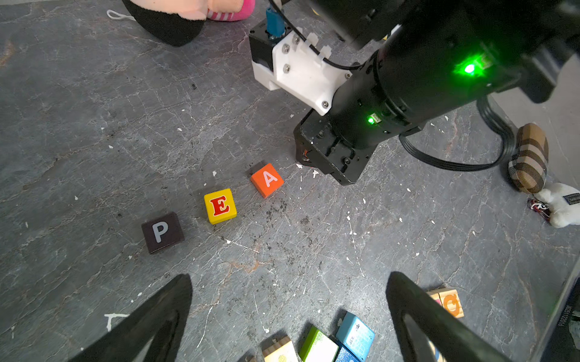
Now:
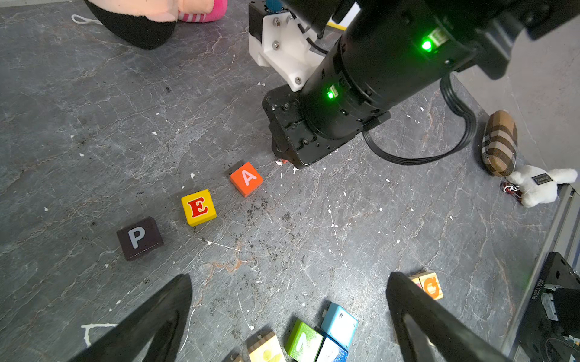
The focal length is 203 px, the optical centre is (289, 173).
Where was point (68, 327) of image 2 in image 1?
[92, 315]
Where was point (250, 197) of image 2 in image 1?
[270, 198]
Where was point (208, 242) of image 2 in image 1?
[227, 241]
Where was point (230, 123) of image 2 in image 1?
[253, 123]
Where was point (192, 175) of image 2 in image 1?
[214, 172]
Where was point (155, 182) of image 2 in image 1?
[178, 178]
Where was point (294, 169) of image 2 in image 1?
[315, 173]
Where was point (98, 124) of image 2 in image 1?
[126, 118]
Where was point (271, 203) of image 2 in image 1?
[290, 206]
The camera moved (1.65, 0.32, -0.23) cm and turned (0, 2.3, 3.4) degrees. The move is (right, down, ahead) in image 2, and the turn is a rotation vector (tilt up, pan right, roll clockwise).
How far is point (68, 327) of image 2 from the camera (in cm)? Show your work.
Same point in image 1: (92, 315)
Lens distortion: small, but non-square pixels can throw off triangulation
Estimated depth ≈ 17.5 cm
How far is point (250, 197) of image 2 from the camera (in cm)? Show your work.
Same point in image 1: (270, 198)
Lens distortion: small
Corrected for the turn = (270, 198) rotated by (0, -2.3, -3.4) degrees = (263, 199)
Parallax in x = 263 − 250 = 13 px
Pixels from centre = 263 − 289 = -26 px
Depth = (focal length × move right − pixels from centre × move ahead) / parallax = (203 × 1.65 − (-26) × (-0.23)) / 13 = (334.95 − 5.98) / 13 = 328.97 / 13 = 25.3 cm
